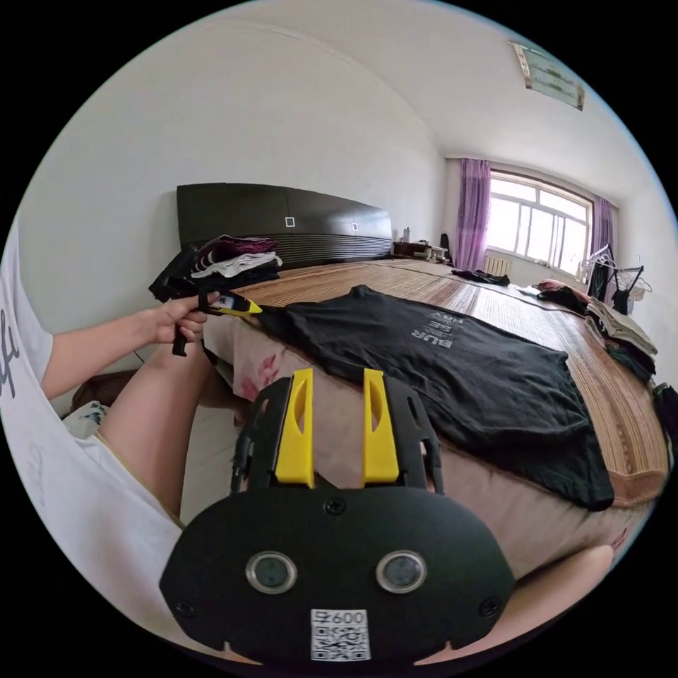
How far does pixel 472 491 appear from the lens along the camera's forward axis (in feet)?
0.463

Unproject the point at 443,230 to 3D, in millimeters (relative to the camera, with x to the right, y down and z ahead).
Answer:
(2265, -2403, 3414)

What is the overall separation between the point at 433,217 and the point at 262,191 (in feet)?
10.843

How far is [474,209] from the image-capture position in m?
2.768

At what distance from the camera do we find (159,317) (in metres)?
0.246

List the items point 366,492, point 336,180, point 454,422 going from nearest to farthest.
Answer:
point 366,492
point 454,422
point 336,180

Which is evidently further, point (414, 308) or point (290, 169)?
point (290, 169)

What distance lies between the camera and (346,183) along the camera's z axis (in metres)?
1.508

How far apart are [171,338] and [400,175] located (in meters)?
3.003

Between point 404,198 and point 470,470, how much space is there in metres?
3.074

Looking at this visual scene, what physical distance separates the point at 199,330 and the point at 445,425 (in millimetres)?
395

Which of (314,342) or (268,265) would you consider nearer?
(314,342)

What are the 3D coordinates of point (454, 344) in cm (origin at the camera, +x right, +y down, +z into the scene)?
(23.2, -0.3, 35.1)

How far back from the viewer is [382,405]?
0.086 metres

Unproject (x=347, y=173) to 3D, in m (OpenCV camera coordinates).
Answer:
(0.116, -1.625, 1.469)

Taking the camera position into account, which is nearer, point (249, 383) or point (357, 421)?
point (357, 421)

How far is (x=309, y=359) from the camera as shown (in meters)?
0.329

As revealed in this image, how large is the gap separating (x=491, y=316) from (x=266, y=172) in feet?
5.054

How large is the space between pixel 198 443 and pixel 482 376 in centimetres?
113.1

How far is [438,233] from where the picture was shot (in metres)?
3.414

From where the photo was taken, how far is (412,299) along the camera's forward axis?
0.652 metres

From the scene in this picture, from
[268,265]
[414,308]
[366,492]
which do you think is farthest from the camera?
[268,265]

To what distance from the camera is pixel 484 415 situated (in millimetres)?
202
